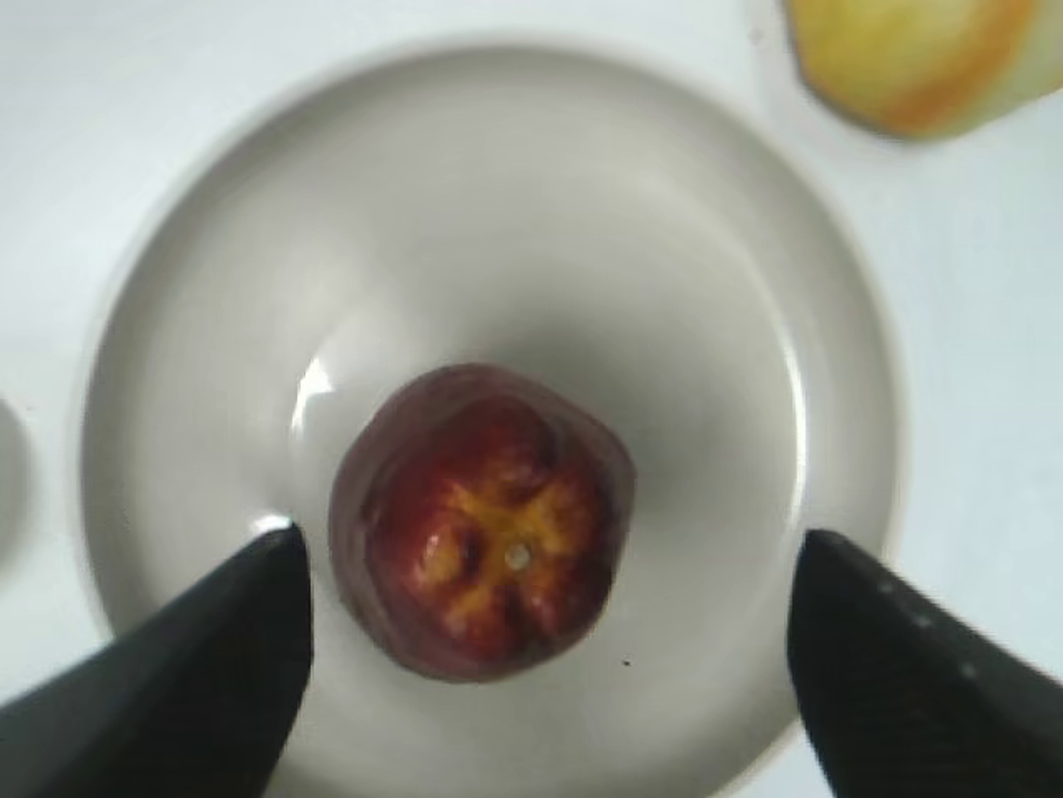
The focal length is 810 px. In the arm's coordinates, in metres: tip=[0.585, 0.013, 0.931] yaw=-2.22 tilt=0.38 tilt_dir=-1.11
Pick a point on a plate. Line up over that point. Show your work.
Plate: at (716, 298)
Where the gripper would land: (466, 465)
Error right in the picture: about 0.083 m
Error up in the picture: about 0.056 m
Picture right, in the arm's axes = (cos(yaw), sin(yaw)) = (cos(-2.22), sin(-2.22)) = (-0.605, -0.797)
Picture up, in the arm's axes = (-sin(yaw), cos(yaw)) = (0.797, -0.605)
Move = error right * picture right + error up * picture up = 0.083 * (-0.605, -0.797) + 0.056 * (0.797, -0.605) = (-0.006, -0.100) m
New position = tip + move = (0.585, 0.013) + (-0.006, -0.100) = (0.579, -0.087) m
Distance to move = sqrt((-0.006)^2 + (-0.100)^2) = 0.100 m
Lined up to begin with (within 0.02 m)? 0.100 >= 0.02, so no
